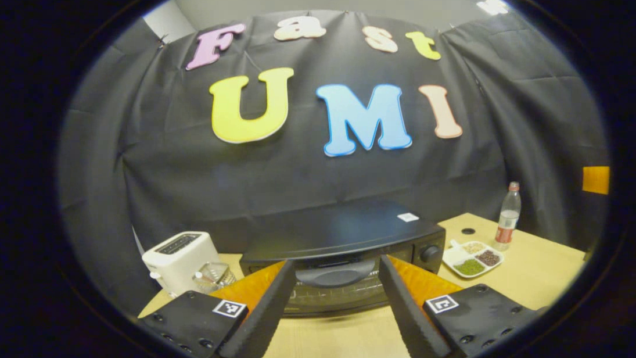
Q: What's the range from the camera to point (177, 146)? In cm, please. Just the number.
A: 59.3
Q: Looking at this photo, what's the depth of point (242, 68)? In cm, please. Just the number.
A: 64.1
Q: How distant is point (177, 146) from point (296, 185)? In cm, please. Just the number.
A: 53.8
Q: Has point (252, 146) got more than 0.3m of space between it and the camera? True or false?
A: True.
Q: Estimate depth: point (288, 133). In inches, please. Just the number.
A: 25.7
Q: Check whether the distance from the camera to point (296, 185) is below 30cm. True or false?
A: False.
